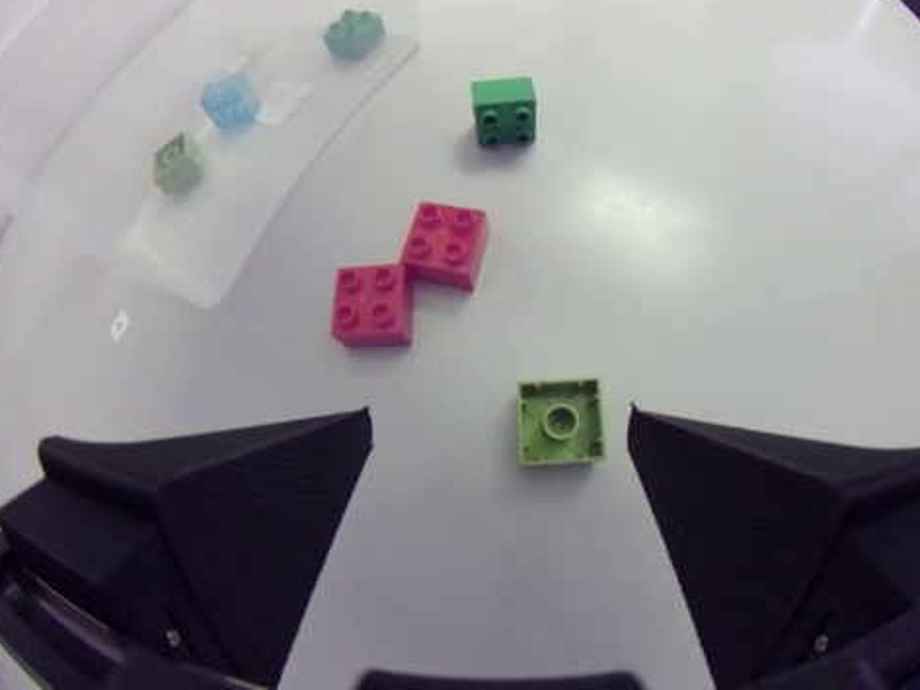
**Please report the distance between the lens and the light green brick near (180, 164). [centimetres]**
Roughly 22.5 centimetres from the viewpoint.

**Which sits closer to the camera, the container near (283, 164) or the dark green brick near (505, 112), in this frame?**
The dark green brick.

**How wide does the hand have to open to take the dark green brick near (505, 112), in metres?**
About 0.030 metres across.

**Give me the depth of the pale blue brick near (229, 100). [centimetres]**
Somewhere near 23.3 centimetres.

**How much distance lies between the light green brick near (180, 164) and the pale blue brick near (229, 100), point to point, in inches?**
2.1 inches or so.

